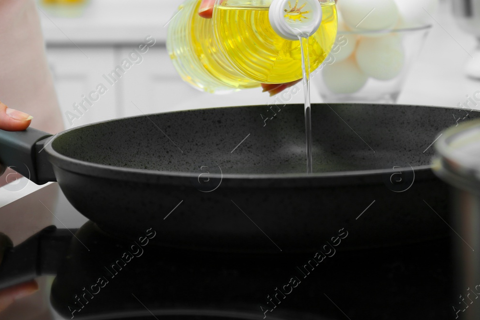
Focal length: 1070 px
Question: Depth estimate for the white egg at 367,9, please.
(1) 94 centimetres
(2) 55 centimetres
Answer: 1

Question: Give me the depth of the frying pan at 249,177.
(1) 35 centimetres
(2) 23 centimetres
(3) 15 centimetres
(4) 54 centimetres
Answer: 4

Question: Between the spot at pixel 323,196 and the oil bottle at 254,29, how much farther out is the latter?
(1) 21 centimetres
(2) 33 centimetres
(3) 51 centimetres
(4) 78 centimetres
Answer: 1

Question: Which is closer: the glass bowl at 368,64, the white bottle cap at 294,13?
(1) the glass bowl
(2) the white bottle cap
Answer: 2

Question: What is the distance between the frying pan at 249,177 and the glass bowl at 368,64, measured point to point?
(1) 15 centimetres
(2) 25 centimetres
(3) 43 centimetres
(4) 8 centimetres
Answer: 3

Question: For this image, determine the depth of the spot at pixel 36,144.
(1) 63 centimetres
(2) 18 centimetres
(3) 34 centimetres
Answer: 1

Question: Now find how far the spot at pixel 323,196 is from the oil bottle at 254,29.
(1) 24 centimetres
(2) 13 centimetres
(3) 43 centimetres
Answer: 1

